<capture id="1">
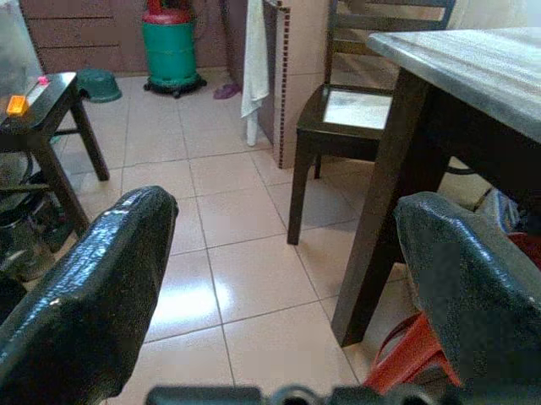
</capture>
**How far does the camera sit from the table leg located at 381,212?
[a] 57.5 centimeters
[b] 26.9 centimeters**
[a]

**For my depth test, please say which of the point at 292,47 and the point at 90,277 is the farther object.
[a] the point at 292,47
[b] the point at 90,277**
[a]

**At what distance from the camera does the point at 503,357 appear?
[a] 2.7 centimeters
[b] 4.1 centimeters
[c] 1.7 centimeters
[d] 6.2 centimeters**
[d]

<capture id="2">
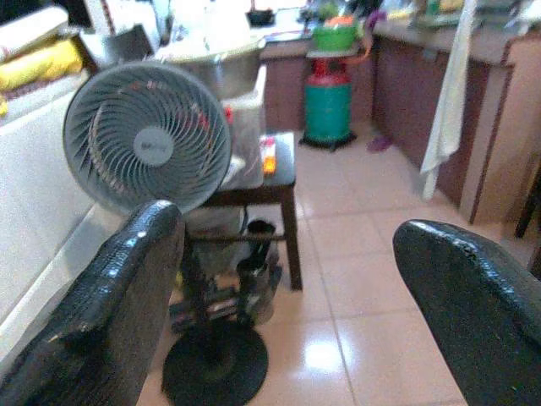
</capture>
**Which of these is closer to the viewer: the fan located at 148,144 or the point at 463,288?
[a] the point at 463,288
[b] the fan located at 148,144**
[a]

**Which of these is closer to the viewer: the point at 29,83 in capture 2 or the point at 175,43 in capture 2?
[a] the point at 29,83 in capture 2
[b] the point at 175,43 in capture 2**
[a]

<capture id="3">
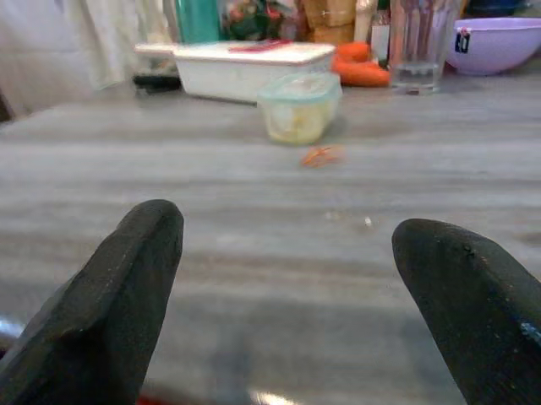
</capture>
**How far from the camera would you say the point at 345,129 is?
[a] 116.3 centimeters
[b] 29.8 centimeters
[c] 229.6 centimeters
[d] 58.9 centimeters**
[b]

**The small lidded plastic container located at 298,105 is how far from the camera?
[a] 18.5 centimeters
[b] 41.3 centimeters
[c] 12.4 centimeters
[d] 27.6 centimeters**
[d]

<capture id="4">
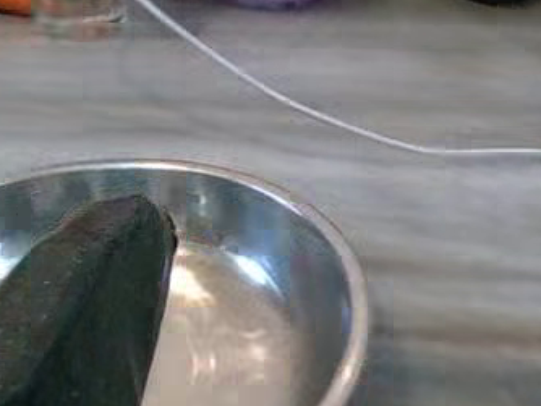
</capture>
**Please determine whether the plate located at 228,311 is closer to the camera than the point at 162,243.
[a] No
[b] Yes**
[a]

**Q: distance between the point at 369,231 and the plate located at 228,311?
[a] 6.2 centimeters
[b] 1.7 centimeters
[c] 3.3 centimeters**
[a]

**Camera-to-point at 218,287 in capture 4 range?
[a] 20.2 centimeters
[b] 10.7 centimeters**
[a]

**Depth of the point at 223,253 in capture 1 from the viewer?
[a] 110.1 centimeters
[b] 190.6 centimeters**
[a]

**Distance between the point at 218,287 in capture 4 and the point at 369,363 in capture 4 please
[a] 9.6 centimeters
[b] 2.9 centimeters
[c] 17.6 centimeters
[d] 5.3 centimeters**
[d]

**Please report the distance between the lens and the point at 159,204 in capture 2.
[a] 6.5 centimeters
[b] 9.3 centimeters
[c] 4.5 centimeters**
[b]

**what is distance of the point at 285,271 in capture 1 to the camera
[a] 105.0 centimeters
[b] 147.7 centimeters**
[a]

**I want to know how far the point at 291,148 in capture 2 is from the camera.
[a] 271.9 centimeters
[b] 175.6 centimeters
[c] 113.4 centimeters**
[c]

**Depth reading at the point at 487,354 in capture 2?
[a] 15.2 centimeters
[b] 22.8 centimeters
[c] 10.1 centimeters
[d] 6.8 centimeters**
[d]

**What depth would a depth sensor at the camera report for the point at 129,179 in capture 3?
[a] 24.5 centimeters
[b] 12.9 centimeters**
[a]

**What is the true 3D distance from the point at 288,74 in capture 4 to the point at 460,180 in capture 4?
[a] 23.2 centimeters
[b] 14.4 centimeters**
[b]

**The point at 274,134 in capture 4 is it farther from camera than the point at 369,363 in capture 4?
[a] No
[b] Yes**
[b]

